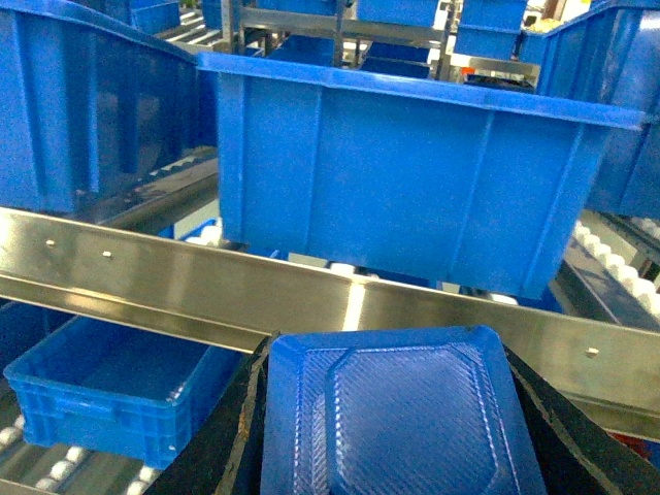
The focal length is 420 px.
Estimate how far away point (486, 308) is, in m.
0.32
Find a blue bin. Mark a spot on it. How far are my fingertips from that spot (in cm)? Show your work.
Where the fingertips would meet: at (376, 352), depth ≈ 10.0 cm
Blue bin: at (404, 411), depth ≈ 6.9 cm
Forward = object depth − fingertip depth = 6.9 − 10.0 = -3.1 cm
Right of the fingertips ≈ 0.2 cm
Down from the fingertips ≈ 0.3 cm
Total distance = √(forward² + right² + down²) = √((-3.1)² + 0.2² + 0.3²) = 3.1 cm
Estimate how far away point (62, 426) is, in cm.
75.8
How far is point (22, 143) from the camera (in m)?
0.36
